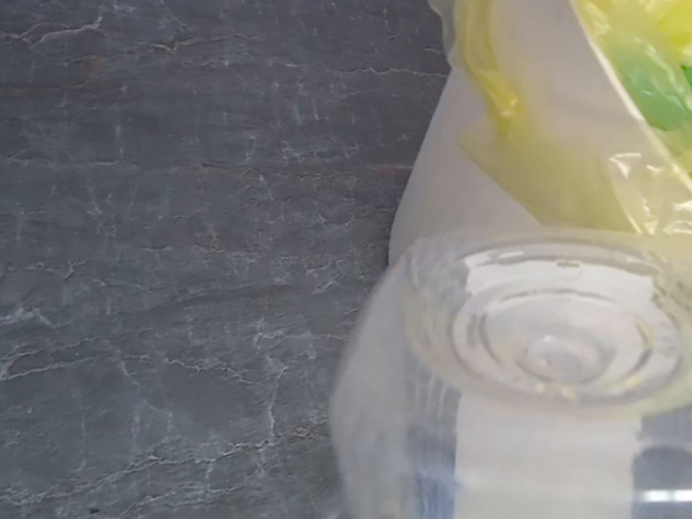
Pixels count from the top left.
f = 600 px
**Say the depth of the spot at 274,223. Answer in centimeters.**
That's 44.9 cm.

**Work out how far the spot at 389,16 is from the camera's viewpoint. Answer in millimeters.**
About 528 mm.

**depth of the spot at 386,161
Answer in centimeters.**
Close to 48.0 cm.

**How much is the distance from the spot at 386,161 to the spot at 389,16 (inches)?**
5.3 in or so.

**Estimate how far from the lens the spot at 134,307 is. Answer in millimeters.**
I'd say 419 mm.

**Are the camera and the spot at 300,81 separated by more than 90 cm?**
no

